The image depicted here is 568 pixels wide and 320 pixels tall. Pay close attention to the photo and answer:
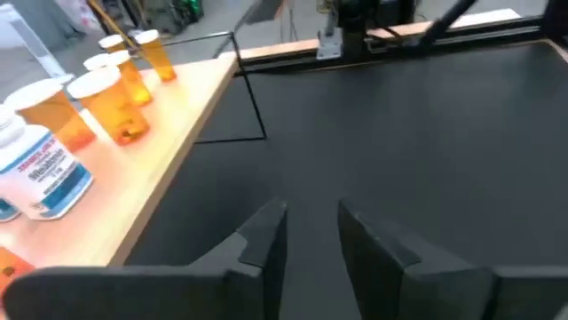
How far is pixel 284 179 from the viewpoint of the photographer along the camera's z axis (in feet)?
1.365

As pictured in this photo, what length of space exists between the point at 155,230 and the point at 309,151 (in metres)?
0.249

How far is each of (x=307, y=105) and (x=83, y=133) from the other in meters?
0.359

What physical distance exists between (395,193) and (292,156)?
0.164 meters

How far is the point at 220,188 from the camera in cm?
43.2

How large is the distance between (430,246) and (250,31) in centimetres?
383.6

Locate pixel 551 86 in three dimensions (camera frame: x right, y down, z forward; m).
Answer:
(0.408, -0.118, 0.438)

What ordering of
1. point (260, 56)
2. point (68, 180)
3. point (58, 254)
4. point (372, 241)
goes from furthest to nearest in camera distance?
point (260, 56), point (68, 180), point (58, 254), point (372, 241)

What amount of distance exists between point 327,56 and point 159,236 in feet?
1.596

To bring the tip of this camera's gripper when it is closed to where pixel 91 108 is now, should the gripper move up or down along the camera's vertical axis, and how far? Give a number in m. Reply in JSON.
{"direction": "up", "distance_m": 0.069}

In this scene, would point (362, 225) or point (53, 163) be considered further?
point (53, 163)

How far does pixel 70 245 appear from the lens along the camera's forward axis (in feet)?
0.675

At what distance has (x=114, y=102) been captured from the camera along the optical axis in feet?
0.866

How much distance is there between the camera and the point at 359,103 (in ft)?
1.672

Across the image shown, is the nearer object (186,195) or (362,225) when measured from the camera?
(362,225)

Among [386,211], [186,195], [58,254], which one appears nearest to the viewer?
[58,254]

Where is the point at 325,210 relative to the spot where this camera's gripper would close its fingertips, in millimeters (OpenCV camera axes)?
(39, 40, 253)

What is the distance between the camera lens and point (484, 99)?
0.449m

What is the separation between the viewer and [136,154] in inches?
10.78

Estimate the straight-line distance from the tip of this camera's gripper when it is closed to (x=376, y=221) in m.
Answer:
0.032

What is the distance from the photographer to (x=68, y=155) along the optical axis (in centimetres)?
23.3

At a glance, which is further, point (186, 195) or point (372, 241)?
point (186, 195)

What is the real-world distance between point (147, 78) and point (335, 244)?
345 mm

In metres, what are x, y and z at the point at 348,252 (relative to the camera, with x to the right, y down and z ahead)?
(0.020, 0.030, 0.095)

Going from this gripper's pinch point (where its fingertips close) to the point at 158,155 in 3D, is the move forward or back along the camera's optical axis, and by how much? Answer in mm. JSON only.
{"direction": "forward", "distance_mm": 157}

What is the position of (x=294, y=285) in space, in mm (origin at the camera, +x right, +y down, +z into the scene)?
(8, 129, 302)

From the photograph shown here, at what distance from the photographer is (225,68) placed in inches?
15.12
